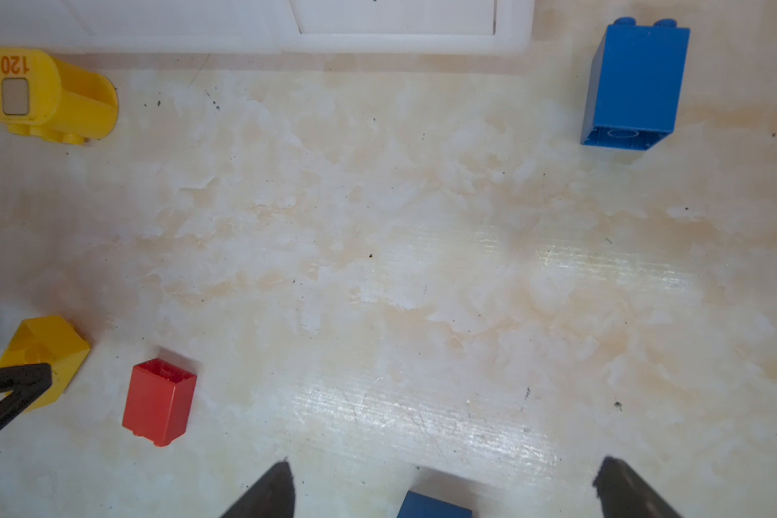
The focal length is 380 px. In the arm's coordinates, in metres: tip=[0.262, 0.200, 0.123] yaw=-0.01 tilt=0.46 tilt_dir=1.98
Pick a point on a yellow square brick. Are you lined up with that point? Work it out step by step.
Yellow square brick: at (45, 340)
Where the gripper would land: (481, 357)
Error right in the image ≈ -0.267 m
Error up in the image ≈ 0.003 m
Image right, in the arm's axes = (cos(yaw), sin(yaw)) = (cos(-0.01), sin(-0.01)) = (1.000, -0.010)
Image up, in the arm's axes = (-sin(yaw), cos(yaw)) = (0.010, 1.000)
Move = error right * image right + error up * image up = -0.267 * (1.000, -0.010) + 0.003 * (0.010, 1.000) = (-0.267, 0.006) m
New position = tip + move = (0.262, 0.200) + (-0.267, 0.006) = (-0.005, 0.206) m
Distance to move = sqrt((-0.267)^2 + 0.006^2) = 0.267 m
Lined up (within 0.02 m)? 0.267 >= 0.02, so no
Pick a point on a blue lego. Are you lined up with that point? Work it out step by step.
Blue lego: at (639, 62)
Where the gripper would land: (481, 357)
Error right in the image ≈ 0.067 m
Error up in the image ≈ 0.127 m
Image right, in the arm's axes = (cos(yaw), sin(yaw)) = (cos(-0.01), sin(-0.01)) = (1.000, -0.010)
Image up, in the arm's axes = (-sin(yaw), cos(yaw)) = (0.010, 1.000)
Move = error right * image right + error up * image up = 0.067 * (1.000, -0.010) + 0.127 * (0.010, 1.000) = (0.068, 0.126) m
New position = tip + move = (0.262, 0.200) + (0.068, 0.126) = (0.330, 0.326) m
Distance to move = sqrt(0.068^2 + 0.126^2) = 0.143 m
Lined up (within 0.02 m)? 0.143 >= 0.02, so no
